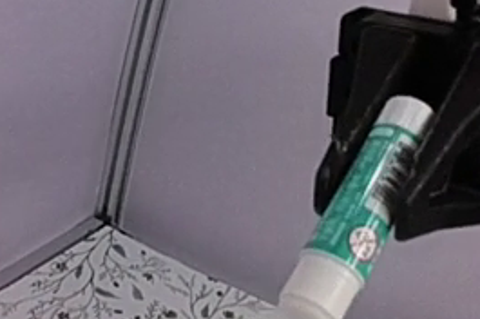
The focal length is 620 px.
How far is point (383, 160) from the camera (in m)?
0.172
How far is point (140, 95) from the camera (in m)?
0.826
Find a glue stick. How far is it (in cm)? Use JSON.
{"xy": [336, 263], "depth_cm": 15.2}
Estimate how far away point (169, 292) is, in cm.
71.2
